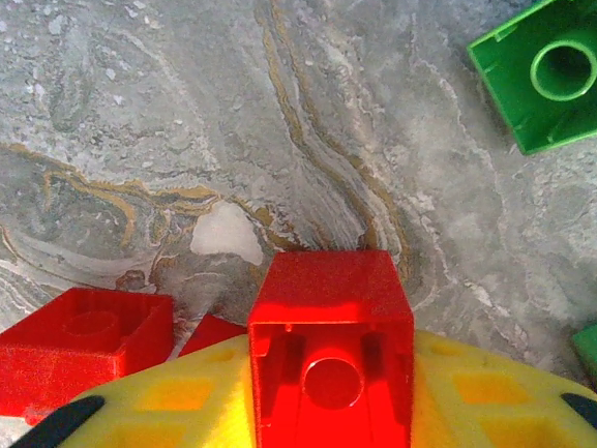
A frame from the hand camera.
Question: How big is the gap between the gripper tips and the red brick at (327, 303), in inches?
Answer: 0.7

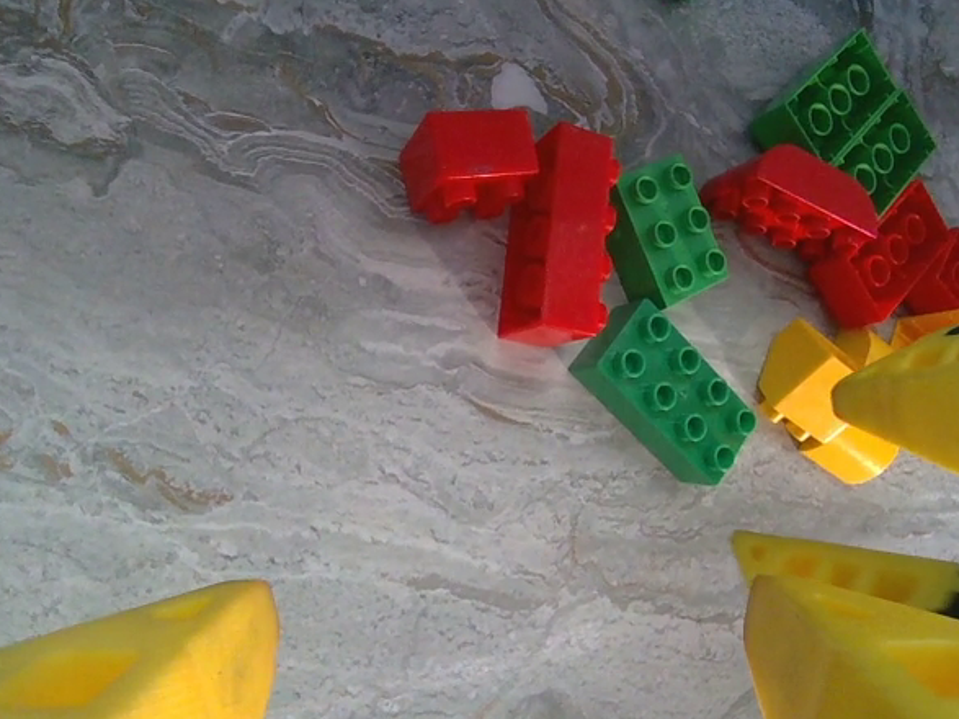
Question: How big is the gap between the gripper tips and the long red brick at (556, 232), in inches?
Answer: 4.9

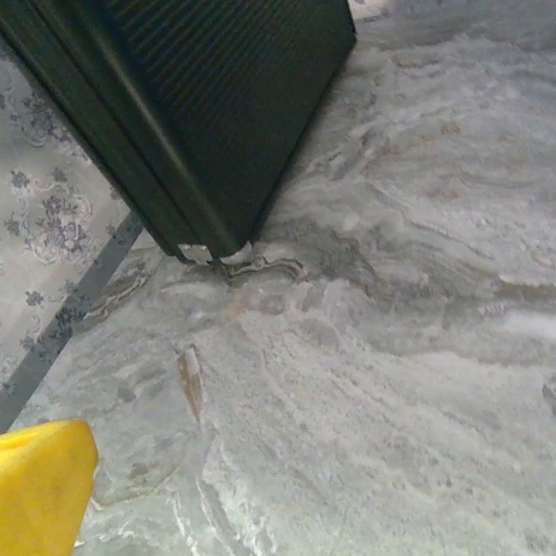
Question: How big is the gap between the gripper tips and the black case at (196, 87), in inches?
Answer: 8.8

